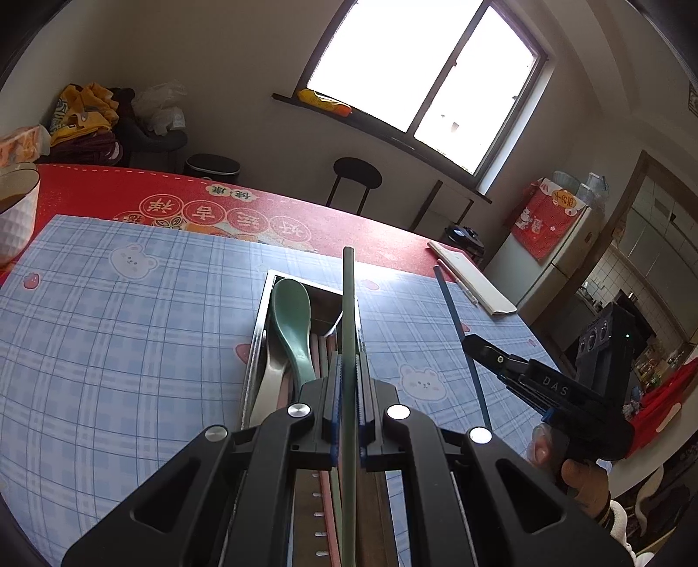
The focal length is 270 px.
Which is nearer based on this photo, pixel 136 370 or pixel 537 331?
pixel 136 370

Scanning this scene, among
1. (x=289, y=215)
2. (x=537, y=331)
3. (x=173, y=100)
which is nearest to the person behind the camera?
(x=289, y=215)

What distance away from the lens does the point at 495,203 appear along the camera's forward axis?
1.70 metres

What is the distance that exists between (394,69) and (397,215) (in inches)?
34.54

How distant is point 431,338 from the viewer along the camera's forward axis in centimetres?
36.3

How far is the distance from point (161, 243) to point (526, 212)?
6.983 feet

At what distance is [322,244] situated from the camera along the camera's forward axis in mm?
434

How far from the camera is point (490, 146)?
153.0 centimetres

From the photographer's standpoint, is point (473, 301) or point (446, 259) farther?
point (446, 259)

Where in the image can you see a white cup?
(15, 210)

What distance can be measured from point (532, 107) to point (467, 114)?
0.56 meters

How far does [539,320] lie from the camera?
1884 mm

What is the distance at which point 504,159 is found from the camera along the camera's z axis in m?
1.49

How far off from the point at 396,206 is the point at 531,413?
135.9cm

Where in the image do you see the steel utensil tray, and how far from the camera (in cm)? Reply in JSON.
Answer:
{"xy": [262, 314], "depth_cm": 21.0}

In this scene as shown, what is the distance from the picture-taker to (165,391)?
0.515ft

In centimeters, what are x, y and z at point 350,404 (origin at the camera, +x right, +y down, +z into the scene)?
(0.1, 4.8, 10.5)

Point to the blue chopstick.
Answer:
(454,314)

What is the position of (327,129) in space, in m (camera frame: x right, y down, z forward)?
(-0.090, -0.735, 1.072)

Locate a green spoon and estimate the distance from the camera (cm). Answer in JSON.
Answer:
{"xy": [291, 325], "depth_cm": 22.6}

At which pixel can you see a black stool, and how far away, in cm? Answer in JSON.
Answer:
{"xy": [356, 175], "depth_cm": 119.6}

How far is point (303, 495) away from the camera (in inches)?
5.71

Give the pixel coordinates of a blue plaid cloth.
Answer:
(109,332)
